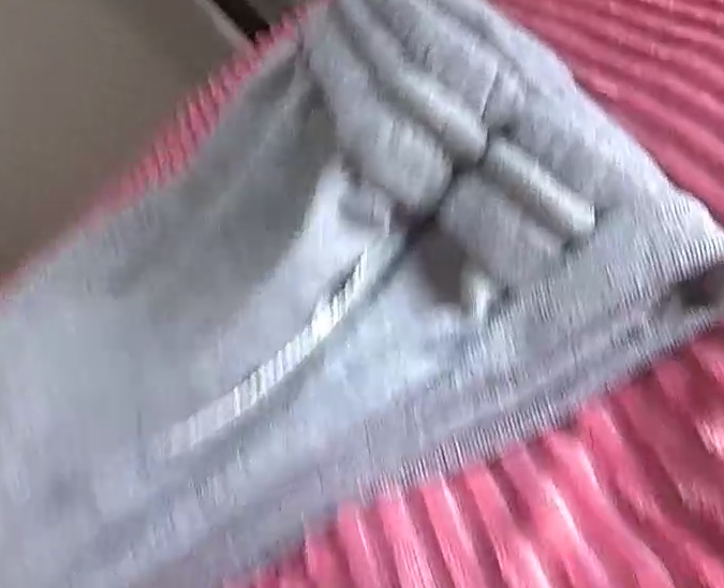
What's the range from the camera to the gray pants located at (325, 300)?
228mm
Depth reading at the point at (141, 37)?
1922mm
Check whether the point at (226, 2) lies at a greater depth than the point at (422, 133).
yes
is the point at (455, 12) nearer to camera compared to the point at (506, 366)
no
What's the distance from my viewpoint to the point at (271, 78)?
301mm
